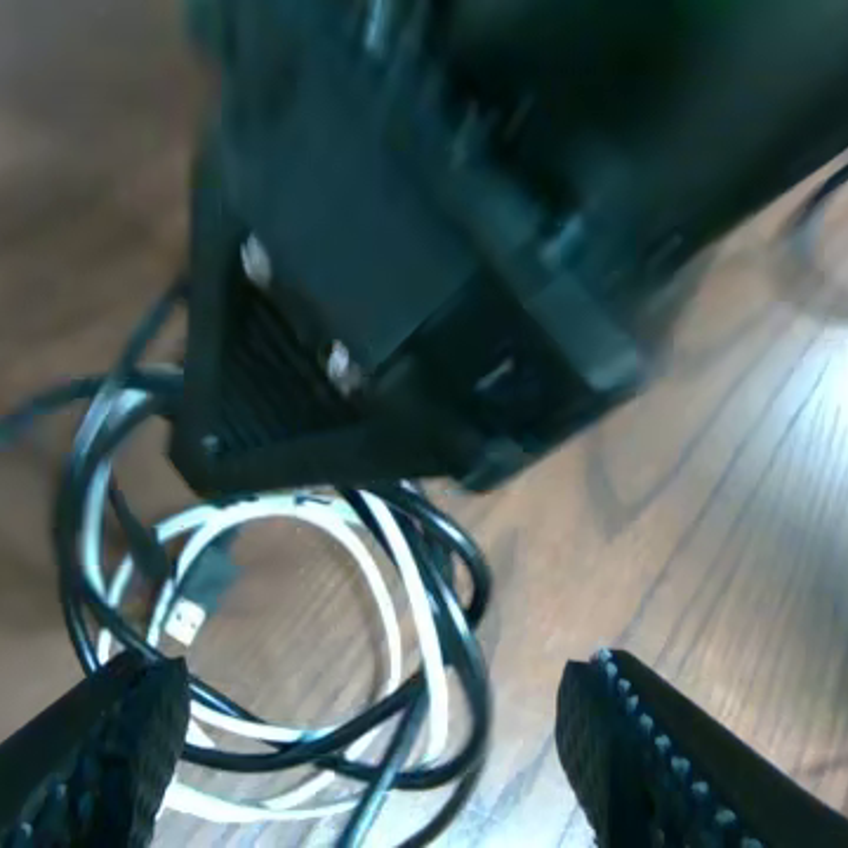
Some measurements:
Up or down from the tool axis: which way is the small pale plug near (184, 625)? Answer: down
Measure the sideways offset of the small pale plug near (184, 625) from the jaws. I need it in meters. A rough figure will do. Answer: left: 0.07 meters
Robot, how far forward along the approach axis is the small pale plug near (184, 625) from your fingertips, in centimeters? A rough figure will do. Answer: about 14 centimeters
